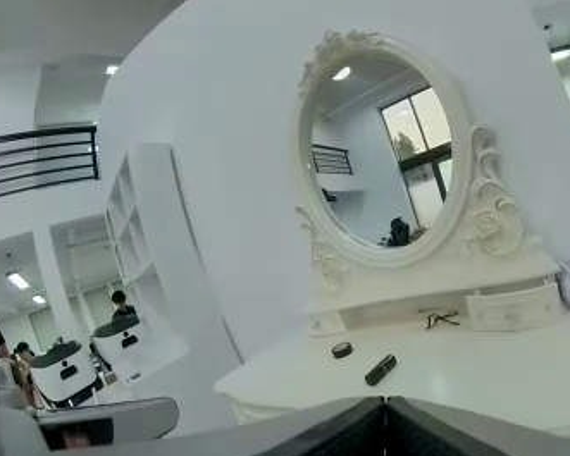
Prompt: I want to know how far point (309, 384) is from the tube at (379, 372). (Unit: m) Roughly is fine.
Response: approx 0.18 m

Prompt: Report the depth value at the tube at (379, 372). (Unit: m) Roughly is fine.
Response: That's 0.40 m.

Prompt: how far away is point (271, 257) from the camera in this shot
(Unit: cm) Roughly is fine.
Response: Somewhere near 110 cm.

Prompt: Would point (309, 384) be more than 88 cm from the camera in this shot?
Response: no

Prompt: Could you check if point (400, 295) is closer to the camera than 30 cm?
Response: no

